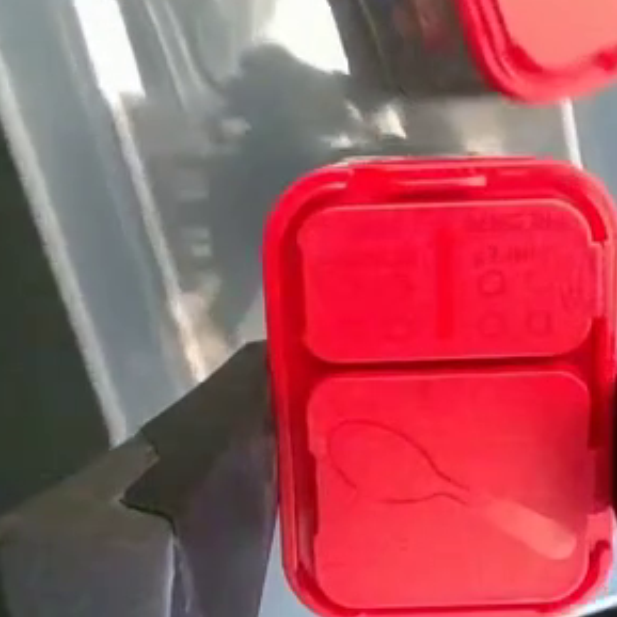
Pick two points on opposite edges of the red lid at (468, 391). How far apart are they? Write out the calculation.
True size ≈ 4.5 cm
Edge pixels: (272, 391), (613, 391)
Size in the image = 613 - 272 = 341 px
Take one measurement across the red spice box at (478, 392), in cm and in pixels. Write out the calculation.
True size ≈ 4.5 cm
Edge pixels: (272, 392), (613, 392)
Size in the image = 613 - 272 = 341 px
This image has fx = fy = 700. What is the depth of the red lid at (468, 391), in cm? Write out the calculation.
Distance from the camera = focal length · true size / size in the image = 700 · 4.5 / 341 = 9.2 cm
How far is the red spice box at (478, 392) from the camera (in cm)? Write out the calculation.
Distance from the camera = focal length · true size / size in the image = 700 · 4.5 / 341 = 9.2 cm
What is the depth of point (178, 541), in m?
0.065
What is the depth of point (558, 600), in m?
0.093
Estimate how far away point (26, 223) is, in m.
0.179
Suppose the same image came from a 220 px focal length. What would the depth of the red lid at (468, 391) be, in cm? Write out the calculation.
Distance from the camera = focal length · true size / size in the image = 220 · 4.5 / 341 = 2.9 cm
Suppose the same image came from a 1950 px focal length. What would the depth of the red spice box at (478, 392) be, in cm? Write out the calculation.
Distance from the camera = focal length · true size / size in the image = 1950 · 4.5 / 341 = 25.7 cm
